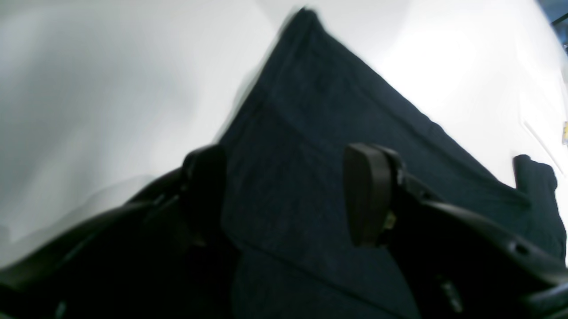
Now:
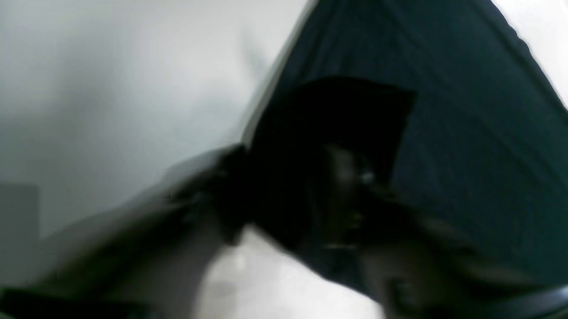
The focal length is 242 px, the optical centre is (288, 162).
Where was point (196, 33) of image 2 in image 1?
[114, 176]
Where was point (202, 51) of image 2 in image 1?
[118, 189]
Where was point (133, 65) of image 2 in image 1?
[58, 209]
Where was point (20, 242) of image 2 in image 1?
out of view
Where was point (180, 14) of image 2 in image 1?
[101, 163]
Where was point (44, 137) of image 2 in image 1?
out of view
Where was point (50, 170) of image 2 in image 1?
out of view
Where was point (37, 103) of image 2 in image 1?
out of view
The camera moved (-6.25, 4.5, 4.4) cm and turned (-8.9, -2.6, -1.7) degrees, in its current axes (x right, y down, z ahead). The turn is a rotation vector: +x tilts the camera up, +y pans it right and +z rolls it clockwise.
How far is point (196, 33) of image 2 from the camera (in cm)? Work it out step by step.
Same point in image 1: (114, 176)
Lens distortion: small
With the camera's turn undone = (114, 176) rotated by (8.9, 2.6, 1.7) degrees = (130, 134)
Parallax in y = 134 - 33 = 101 px
Pixels from centre = 134 - 162 = -28 px
Depth = (focal length * move down - pixels from centre * move ahead) / parallax = (242 * 4.5 - (-28) * 4.4) / 101 = (1089 - (-123.2)) / 101 = 1212.2 / 101 = 12.0 cm
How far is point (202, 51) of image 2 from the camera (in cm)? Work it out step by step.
Same point in image 1: (118, 189)
Lens distortion: small
With the camera's turn undone = (118, 189) rotated by (8.9, 2.6, 1.7) degrees = (134, 146)
Parallax in y = 146 - 51 = 95 px
Pixels from centre = 146 - 162 = -16 px
Depth = (focal length * move down - pixels from centre * move ahead) / parallax = (242 * 4.5 - (-16) * 4.4) / 95 = (1089 - (-70.4)) / 95 = 1159.4 / 95 = 12.2 cm
